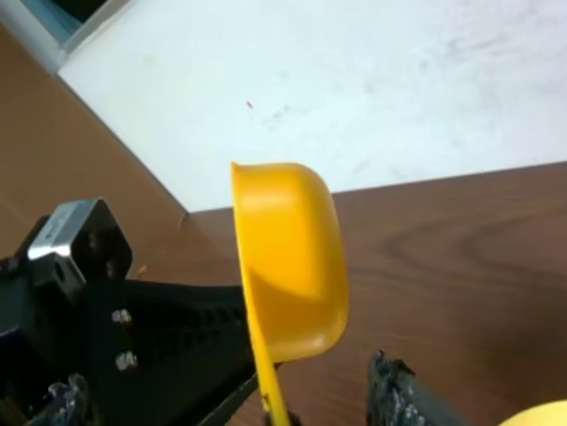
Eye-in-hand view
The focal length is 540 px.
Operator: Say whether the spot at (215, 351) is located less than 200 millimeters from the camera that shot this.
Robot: Yes
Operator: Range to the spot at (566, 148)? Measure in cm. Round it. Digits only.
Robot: 53
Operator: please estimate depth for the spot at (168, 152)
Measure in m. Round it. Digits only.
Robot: 0.89
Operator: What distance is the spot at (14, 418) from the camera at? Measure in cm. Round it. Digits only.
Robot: 14
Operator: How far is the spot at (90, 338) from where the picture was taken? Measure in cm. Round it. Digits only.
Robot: 17
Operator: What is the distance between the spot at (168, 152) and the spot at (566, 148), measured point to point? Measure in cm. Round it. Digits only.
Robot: 58
